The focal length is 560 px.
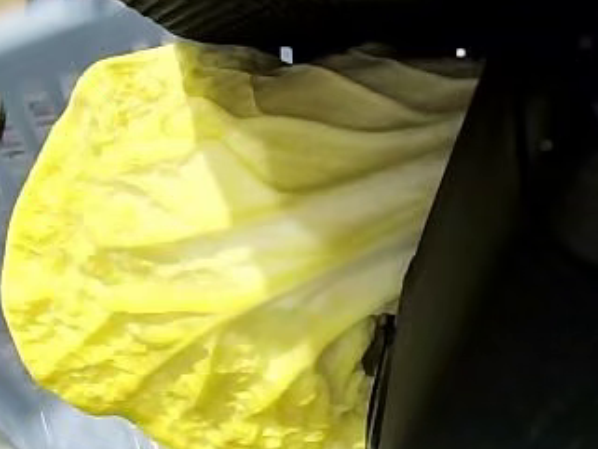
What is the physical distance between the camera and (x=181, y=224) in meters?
0.089

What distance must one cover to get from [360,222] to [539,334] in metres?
0.031

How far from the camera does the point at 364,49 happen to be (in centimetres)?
8.0

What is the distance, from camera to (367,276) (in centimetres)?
8.7

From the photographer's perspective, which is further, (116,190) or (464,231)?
(116,190)

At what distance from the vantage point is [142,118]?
0.092 m

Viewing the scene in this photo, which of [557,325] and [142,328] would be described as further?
[142,328]

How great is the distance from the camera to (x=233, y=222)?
88mm

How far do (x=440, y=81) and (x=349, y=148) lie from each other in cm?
1.6

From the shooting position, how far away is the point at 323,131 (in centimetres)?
8.3

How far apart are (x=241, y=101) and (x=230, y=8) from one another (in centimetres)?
1.6

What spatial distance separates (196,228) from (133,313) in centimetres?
1.7

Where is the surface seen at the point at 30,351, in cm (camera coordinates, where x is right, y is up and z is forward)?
(-4.2, -2.0, 9.9)

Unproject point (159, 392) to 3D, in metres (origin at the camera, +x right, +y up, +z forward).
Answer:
(-0.022, -0.026, 0.097)

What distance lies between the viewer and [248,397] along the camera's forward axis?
94mm

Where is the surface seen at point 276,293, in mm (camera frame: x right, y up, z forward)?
(-3, -10, 88)

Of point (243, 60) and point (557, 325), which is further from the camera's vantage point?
point (243, 60)

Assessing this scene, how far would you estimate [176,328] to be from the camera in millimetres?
92

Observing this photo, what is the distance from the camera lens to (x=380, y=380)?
9.0 centimetres

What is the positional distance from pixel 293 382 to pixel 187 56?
5.4 cm

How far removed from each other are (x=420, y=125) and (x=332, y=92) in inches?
0.55
